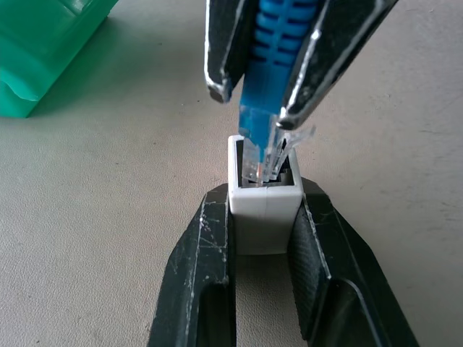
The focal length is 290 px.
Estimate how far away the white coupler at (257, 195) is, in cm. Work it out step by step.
Physical size ≈ 1.8 cm
Endpoints: (228, 195), (304, 195)
Size in the image = 304 - 228 = 76 px
Depth = focal length * physical size / size in the image = 290 * 1.8 / 76 = 6.9 cm
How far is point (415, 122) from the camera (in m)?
0.123
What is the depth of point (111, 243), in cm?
9.2
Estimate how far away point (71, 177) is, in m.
0.107
